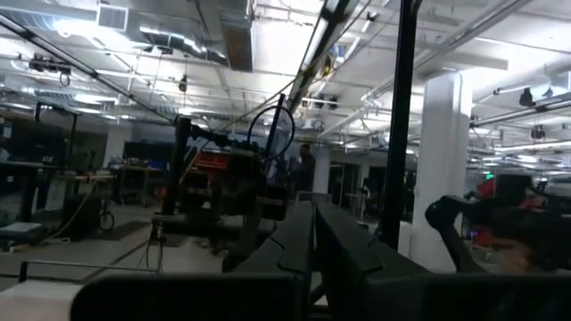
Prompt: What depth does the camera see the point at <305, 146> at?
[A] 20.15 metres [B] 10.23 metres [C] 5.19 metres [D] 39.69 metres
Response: C

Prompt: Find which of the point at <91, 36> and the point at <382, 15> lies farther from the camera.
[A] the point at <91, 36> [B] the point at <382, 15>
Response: A

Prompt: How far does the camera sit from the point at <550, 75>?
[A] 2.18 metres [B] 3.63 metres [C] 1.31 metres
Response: B

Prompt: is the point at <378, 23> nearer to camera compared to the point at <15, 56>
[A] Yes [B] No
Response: A

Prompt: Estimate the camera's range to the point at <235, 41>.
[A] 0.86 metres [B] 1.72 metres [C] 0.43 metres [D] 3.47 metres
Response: D

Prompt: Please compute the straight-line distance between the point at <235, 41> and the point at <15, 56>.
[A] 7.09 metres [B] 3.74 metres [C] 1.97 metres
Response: B

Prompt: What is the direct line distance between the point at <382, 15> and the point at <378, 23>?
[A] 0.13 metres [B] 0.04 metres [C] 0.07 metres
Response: A

